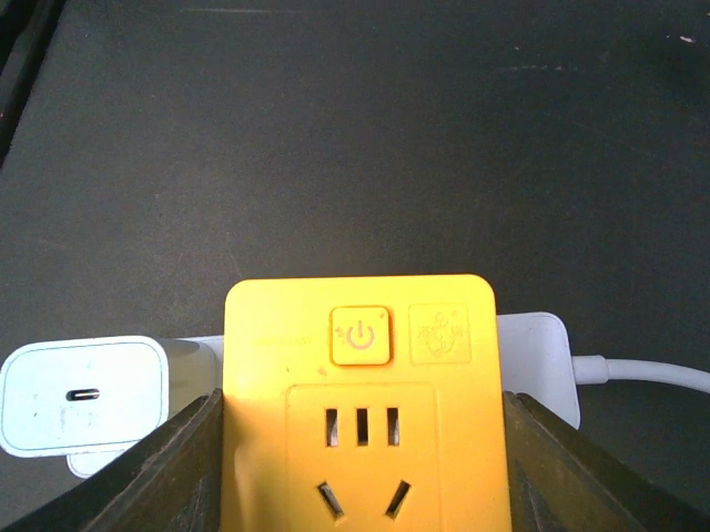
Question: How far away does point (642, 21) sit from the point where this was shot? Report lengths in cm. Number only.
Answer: 21.4

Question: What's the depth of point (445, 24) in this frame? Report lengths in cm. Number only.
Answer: 21.3

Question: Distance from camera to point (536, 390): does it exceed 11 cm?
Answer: Yes.

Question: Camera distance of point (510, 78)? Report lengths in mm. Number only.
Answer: 207

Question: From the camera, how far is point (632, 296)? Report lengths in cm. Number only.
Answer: 18.2

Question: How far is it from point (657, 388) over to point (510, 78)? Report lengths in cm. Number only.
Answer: 15.1

